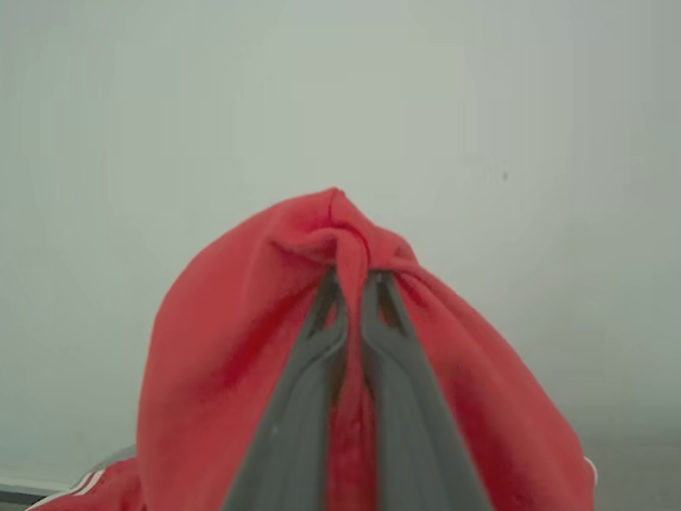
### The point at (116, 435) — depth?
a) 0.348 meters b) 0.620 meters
b) 0.620 meters

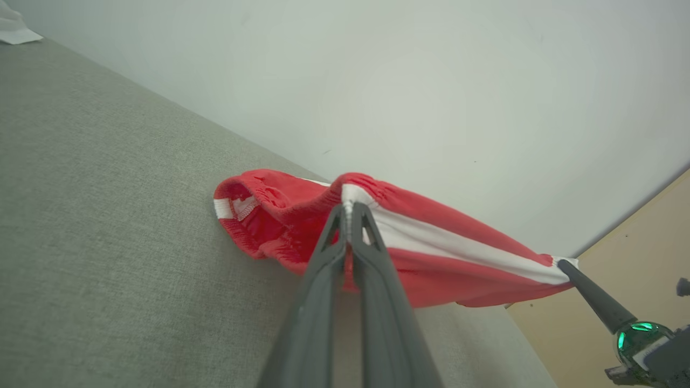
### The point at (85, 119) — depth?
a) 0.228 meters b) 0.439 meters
a) 0.228 meters

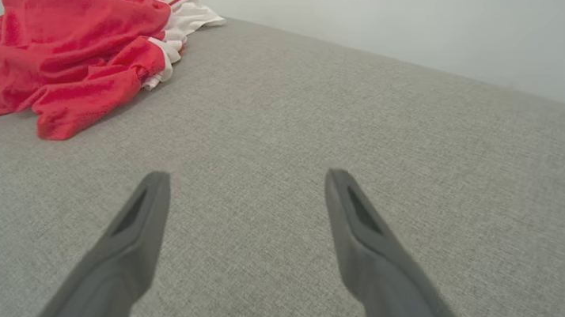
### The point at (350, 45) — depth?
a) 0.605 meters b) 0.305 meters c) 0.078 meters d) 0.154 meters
a) 0.605 meters

